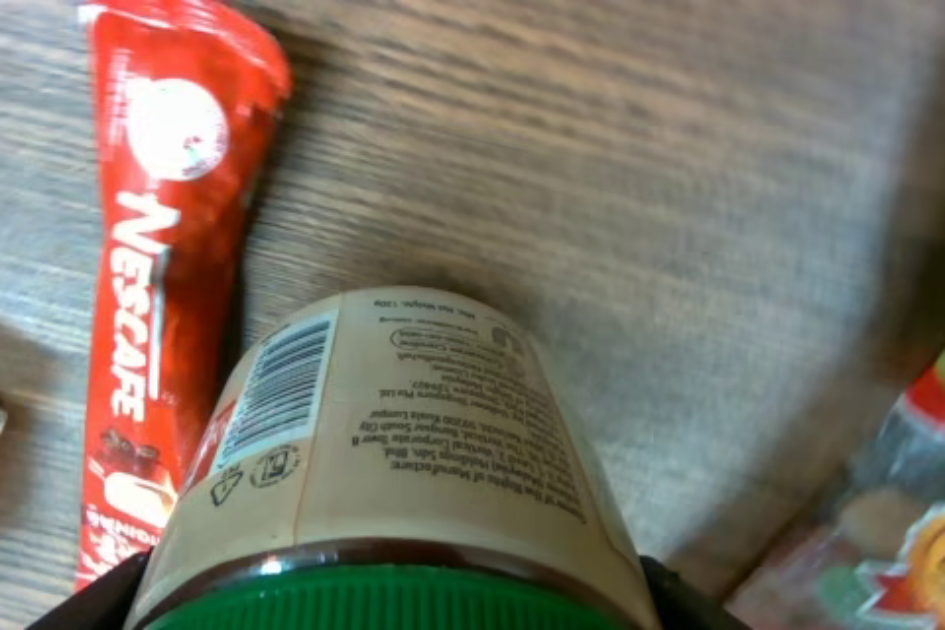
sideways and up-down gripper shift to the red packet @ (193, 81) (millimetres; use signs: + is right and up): (-30, 68)
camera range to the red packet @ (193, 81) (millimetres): 96
